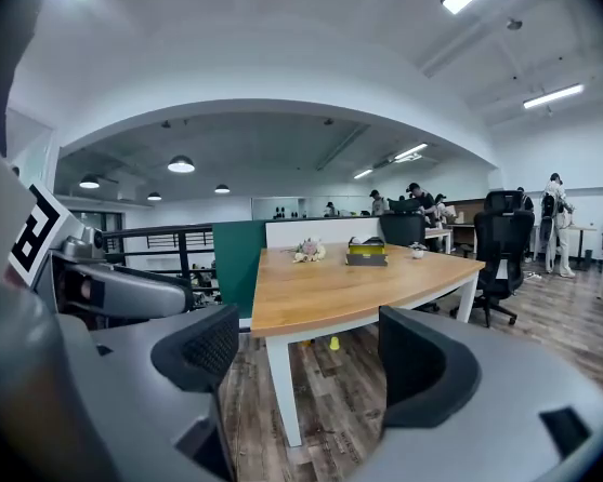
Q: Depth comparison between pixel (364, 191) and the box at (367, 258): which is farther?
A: pixel (364, 191)
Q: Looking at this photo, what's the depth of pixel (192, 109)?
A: 113 centimeters
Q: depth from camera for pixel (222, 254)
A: 127 centimeters
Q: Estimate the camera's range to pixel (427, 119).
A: 160 centimeters
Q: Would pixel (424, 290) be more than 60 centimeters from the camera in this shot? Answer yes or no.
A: no
